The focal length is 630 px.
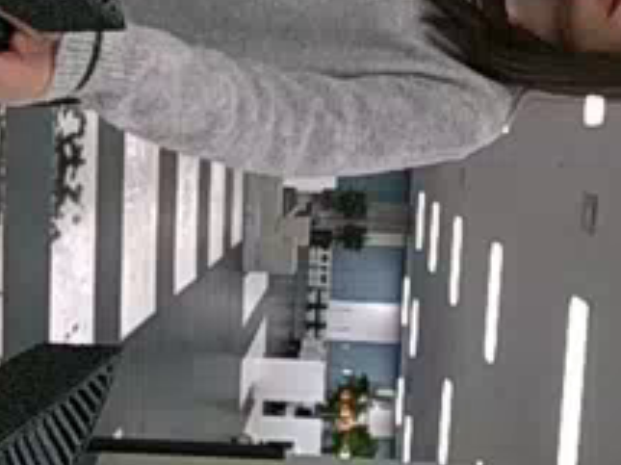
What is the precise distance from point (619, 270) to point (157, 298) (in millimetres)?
2711

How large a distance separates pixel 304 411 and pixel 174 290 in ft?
15.16

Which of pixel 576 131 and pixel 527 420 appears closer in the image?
pixel 576 131

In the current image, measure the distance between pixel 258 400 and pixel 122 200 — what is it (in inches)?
199.36

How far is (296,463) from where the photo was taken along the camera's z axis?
10.014 feet

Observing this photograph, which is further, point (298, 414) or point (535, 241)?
point (298, 414)

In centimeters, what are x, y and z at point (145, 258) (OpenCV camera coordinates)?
(-90.1, 13.8, 352.1)

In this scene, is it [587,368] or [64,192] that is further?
[587,368]

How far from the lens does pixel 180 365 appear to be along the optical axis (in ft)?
14.55

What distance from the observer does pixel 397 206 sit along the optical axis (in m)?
14.54

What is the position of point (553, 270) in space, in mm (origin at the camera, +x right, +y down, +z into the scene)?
(1843, 284, 4686)

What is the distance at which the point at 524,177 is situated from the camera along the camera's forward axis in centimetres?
560.2

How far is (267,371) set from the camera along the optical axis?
7655 millimetres

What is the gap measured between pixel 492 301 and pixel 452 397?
248.8 cm

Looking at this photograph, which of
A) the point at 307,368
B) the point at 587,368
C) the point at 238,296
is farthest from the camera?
the point at 307,368

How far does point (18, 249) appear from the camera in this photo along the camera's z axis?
2.19 metres

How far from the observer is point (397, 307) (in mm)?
14780

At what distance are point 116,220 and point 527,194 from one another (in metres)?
3.72

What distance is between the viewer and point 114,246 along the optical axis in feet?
10.04

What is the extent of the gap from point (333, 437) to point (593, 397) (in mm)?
7094

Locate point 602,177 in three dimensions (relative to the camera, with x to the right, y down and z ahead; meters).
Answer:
(1.838, -0.346, 3.829)

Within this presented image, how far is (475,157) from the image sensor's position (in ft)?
25.57

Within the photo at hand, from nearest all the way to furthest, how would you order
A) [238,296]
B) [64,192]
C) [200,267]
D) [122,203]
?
[64,192] → [122,203] → [200,267] → [238,296]
